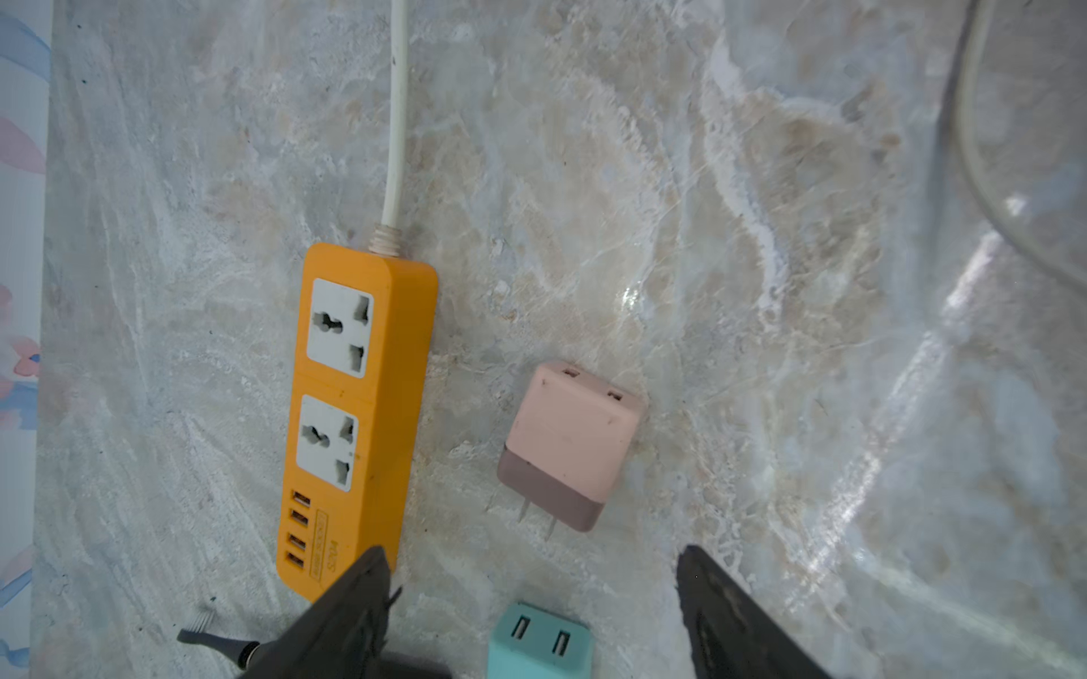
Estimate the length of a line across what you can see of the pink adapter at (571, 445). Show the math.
True size ≈ 4.0 cm
Edge pixels: (514, 421), (621, 467)
Size in the image = √((621 − 514)² + (467 − 421)²) = 116 px
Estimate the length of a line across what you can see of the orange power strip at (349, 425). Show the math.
True size ≈ 5.6 cm
Edge pixels: (290, 418), (416, 433)
Size in the image = √((416 − 290)² + (433 − 418)²) = 127 px
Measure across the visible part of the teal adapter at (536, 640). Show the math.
True size ≈ 4.2 cm
Edge pixels: (489, 640), (593, 640)
Size in the image = 593 − 489 = 104 px
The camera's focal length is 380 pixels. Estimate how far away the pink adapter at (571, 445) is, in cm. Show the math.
Distance = focal length × true size / size in the image = 380 × 4.0 / 116 = 13.1 cm
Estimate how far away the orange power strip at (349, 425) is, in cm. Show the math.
Distance = focal length × true size / size in the image = 380 × 5.6 / 127 = 16.8 cm
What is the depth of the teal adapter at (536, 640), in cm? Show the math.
Distance = focal length × true size / size in the image = 380 × 4.2 / 104 = 15.3 cm
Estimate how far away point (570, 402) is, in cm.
13.1
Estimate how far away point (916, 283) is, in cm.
11.5
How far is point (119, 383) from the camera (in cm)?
29.0
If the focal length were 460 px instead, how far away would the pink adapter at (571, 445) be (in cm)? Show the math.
Distance = focal length × true size / size in the image = 460 × 4.0 / 116 = 15.9 cm
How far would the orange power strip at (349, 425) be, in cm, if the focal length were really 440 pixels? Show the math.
Distance = focal length × true size / size in the image = 440 × 5.6 / 127 = 19.4 cm
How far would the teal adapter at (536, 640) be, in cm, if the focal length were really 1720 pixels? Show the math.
Distance = focal length × true size / size in the image = 1720 × 4.2 / 104 = 69.5 cm
